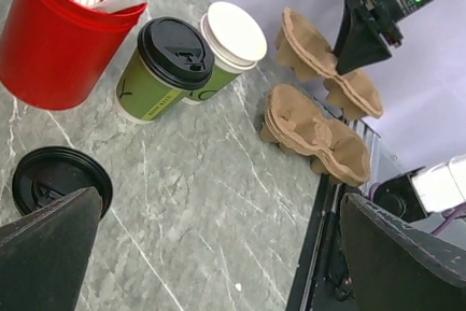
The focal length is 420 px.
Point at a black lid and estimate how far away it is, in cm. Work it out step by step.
Pixel: (50, 172)
Edge pixels: (13, 179), (111, 182)
Apparent size = sqrt((111 - 13)**2 + (182 - 179)**2) = 98 px
True size ~ 9.1 cm
Depth = focal length * true size / apparent size = 420 * 9.1 / 98 = 39.0 cm
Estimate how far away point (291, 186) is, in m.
0.64
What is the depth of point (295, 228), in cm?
60.3
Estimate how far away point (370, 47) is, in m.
0.56
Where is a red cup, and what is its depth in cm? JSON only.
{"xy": [57, 45], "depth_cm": 38.1}
